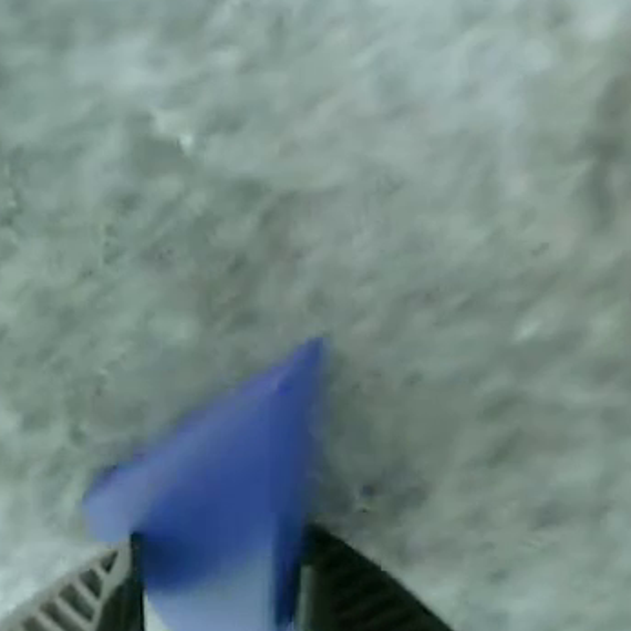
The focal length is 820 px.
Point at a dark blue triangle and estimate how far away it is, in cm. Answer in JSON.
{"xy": [212, 496], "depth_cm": 10.9}
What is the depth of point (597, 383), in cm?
10.9
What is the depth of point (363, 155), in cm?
10.0
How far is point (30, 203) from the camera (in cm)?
10.6
